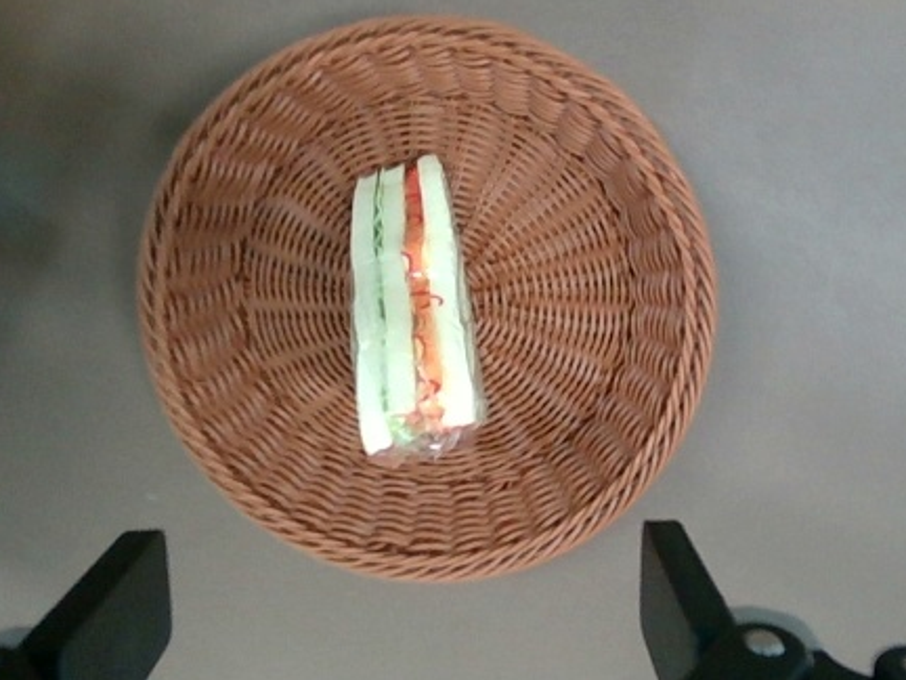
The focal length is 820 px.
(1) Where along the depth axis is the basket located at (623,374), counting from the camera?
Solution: Maybe 45.3 cm.
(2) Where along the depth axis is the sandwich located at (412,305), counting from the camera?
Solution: Maybe 37.2 cm.
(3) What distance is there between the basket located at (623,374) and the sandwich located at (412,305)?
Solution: approx 14.1 cm
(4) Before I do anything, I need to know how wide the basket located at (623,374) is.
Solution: Roughly 29.2 cm.
